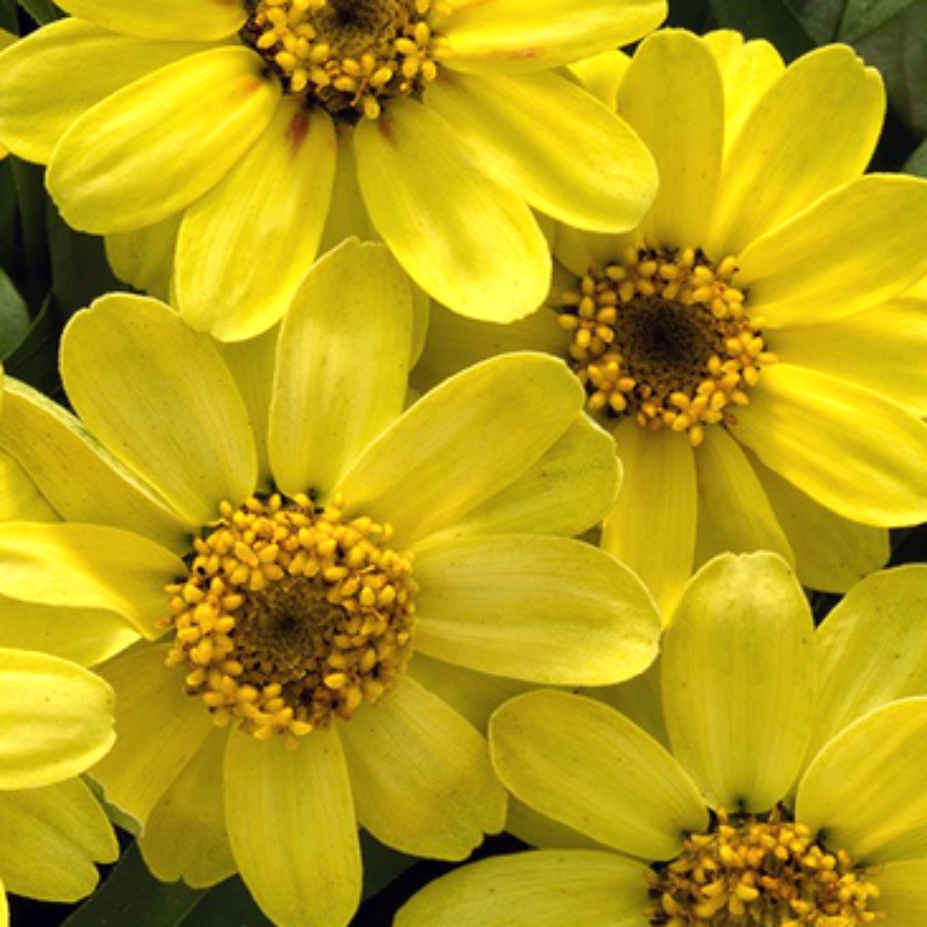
Q1. how far away is the yellow zinnia flower seen at column 330, row 8 from the camera in this shot
Options: 41 cm | 21 cm
A1. 21 cm

